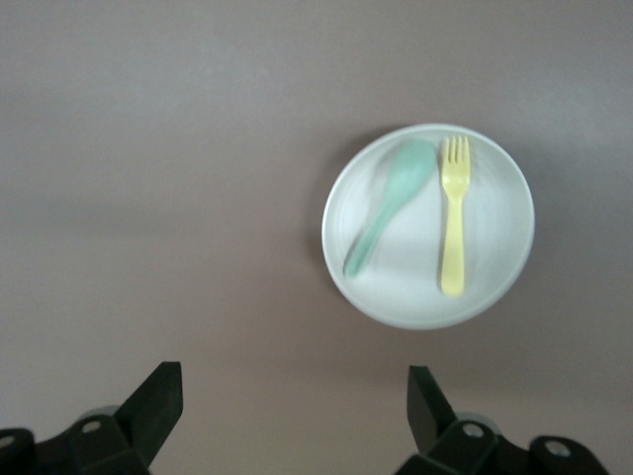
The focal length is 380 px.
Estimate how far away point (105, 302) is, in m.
0.421
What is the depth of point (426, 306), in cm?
40.5
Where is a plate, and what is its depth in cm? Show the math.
Location: (397, 291)
Edges: (322, 226), (533, 226)
Apparent size = 533 - 322 = 211 px
Actual size ≈ 20.3 cm
Distance from the camera = focal length · actual size / apparent size = 380 · 20.3 / 211 = 36.6 cm
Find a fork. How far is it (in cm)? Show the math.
Location: (456, 157)
Edges: (454, 296), (456, 137)
Apparent size = √((456 - 454)² + (296 - 137)²) = 159 px
Actual size ≈ 15.9 cm
Distance from the camera = focal length · actual size / apparent size = 380 · 15.9 / 159 = 38.0 cm
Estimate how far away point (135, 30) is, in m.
0.337
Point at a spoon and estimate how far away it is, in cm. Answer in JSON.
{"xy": [413, 163], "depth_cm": 35.3}
